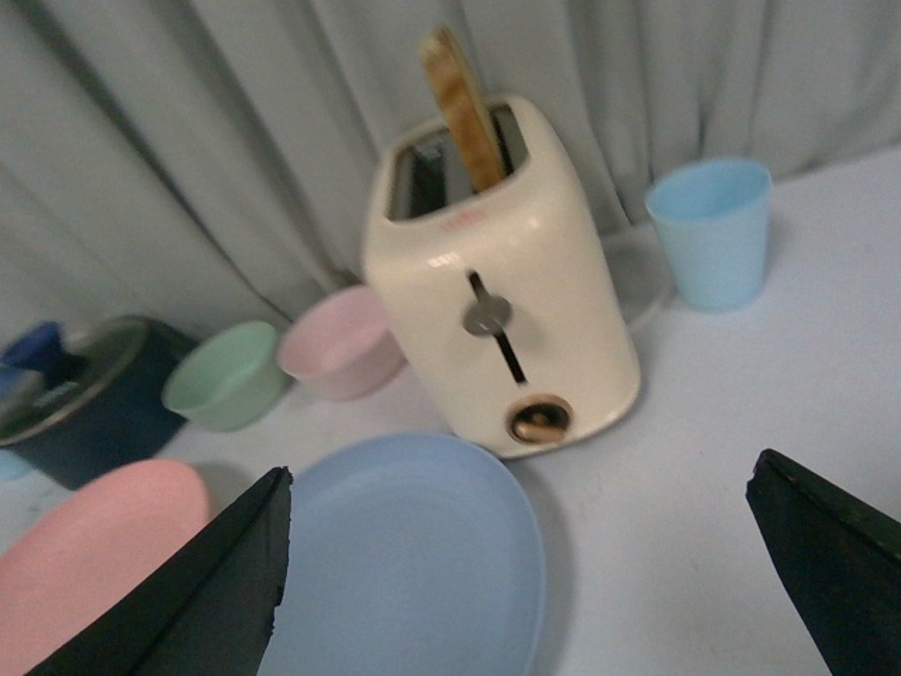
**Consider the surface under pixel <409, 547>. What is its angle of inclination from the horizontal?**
2 degrees.

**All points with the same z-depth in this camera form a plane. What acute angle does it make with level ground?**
54 degrees.

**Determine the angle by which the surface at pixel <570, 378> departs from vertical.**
4 degrees.

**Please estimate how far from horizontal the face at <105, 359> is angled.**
4 degrees.

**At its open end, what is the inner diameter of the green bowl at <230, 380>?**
109 mm.

